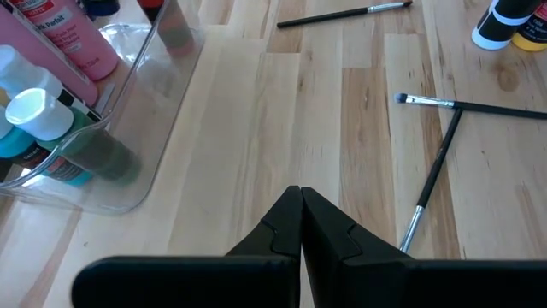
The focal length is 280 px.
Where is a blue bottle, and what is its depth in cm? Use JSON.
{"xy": [21, 150], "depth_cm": 19.3}
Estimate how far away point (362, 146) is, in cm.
24.4
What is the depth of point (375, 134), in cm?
24.7
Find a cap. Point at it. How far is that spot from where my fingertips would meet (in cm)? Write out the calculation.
Where the fingertips would meet: pixel (301, 204), depth ≈ 11.0 cm
Cap: pixel (37, 114), depth ≈ 16.4 cm
Ahead = object depth − fingertip depth = 16.4 − 11.0 = 5.4 cm
Right of the fingertips ≈ -15.3 cm
Down from the fingertips ≈ -4.4 cm
Distance = √(ahead² + right² + down²) = √(5.4² + (-15.3)² + (-4.4)²) = 16.8 cm
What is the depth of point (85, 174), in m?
0.242
